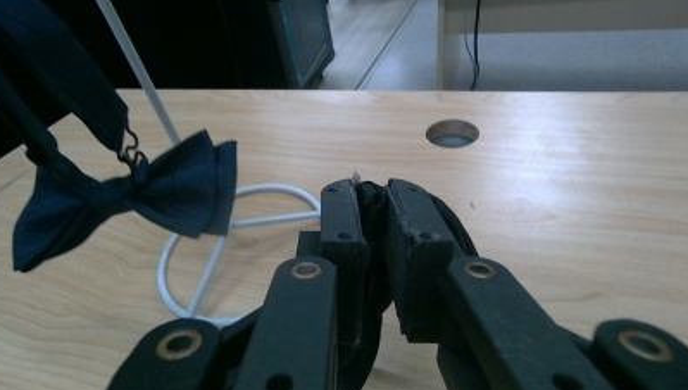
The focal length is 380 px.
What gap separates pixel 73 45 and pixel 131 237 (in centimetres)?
21.8

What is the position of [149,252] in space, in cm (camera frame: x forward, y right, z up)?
(30.3, -15.9, -4.7)

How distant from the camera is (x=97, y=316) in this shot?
0.26 m

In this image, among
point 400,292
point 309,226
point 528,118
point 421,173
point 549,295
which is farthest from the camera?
point 528,118

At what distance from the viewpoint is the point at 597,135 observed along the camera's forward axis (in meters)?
0.33

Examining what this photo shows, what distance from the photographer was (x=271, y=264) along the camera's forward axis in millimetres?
275

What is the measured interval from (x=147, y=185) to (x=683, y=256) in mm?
311

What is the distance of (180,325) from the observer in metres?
0.06

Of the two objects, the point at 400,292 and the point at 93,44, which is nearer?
the point at 400,292

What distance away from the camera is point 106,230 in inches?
13.05

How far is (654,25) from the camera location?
118.5 centimetres

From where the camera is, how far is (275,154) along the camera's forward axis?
38.3cm

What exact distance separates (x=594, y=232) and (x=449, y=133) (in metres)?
0.16

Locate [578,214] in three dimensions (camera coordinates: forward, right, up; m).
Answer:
(0.267, 0.167, -0.014)

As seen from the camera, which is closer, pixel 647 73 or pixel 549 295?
pixel 549 295

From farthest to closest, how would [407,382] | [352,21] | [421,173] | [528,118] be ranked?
[352,21], [528,118], [421,173], [407,382]

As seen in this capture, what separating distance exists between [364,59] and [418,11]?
2.649 ft

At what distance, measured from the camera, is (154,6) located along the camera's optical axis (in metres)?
1.26

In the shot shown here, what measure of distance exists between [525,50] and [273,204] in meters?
2.03

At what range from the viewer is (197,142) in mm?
180

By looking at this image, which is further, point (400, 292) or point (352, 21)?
point (352, 21)

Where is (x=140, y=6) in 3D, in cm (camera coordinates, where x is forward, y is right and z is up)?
(124.5, -68.8, 63.9)

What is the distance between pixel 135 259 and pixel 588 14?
147.4 cm
